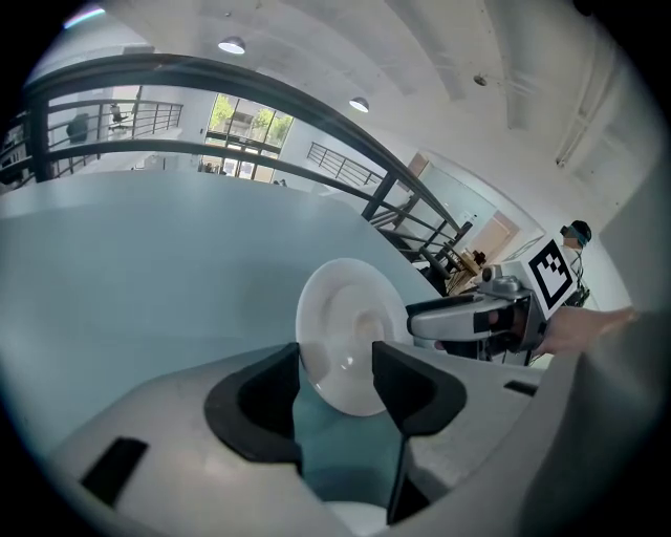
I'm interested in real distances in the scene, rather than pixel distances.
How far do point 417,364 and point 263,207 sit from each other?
1.023 ft

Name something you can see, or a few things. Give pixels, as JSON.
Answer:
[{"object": "table", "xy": [157, 272]}, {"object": "landmark plate", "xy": [351, 316]}]

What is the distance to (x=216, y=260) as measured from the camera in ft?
0.48

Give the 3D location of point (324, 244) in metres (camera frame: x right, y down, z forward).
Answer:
(-0.024, -0.039, 0.273)

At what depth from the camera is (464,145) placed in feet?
9.02

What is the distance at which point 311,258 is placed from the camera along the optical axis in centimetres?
23.0

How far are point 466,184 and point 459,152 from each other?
1.95 m

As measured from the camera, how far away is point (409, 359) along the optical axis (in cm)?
6.4

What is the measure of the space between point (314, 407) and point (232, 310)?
104mm

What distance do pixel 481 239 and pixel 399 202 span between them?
11.736 ft

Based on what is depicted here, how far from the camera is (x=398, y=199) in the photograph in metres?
3.68

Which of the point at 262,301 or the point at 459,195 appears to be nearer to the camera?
the point at 262,301

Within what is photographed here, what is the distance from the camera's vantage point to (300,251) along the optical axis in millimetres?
229

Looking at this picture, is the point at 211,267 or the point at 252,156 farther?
the point at 252,156

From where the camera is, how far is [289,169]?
49.0 cm

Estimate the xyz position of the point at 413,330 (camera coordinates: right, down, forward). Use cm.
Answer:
(7.8, 6.6, 14.9)

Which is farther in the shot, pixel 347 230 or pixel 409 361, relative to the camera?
pixel 347 230

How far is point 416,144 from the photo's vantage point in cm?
363.0
